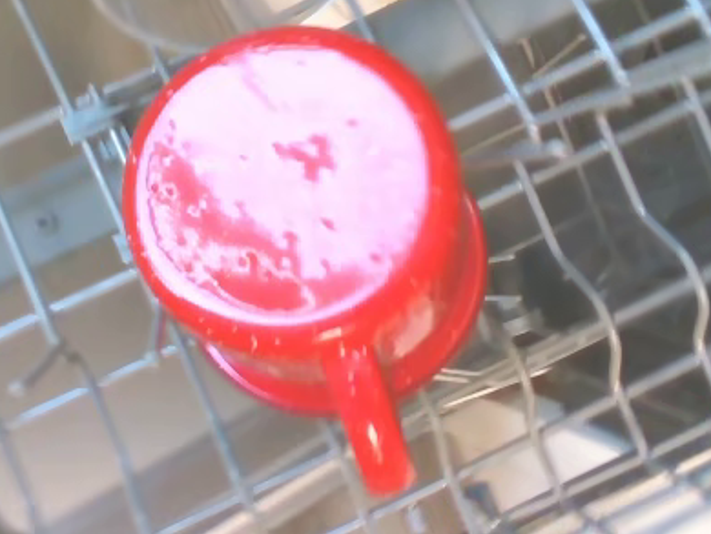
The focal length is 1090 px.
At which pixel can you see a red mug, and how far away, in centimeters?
(305, 223), 24.4 centimeters
